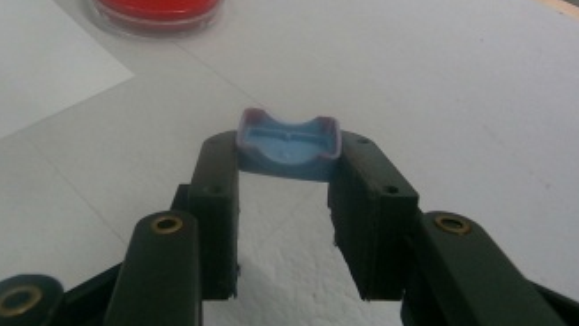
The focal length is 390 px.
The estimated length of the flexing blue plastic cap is 2.3 cm.
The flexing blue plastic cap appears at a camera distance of 8.4 cm.
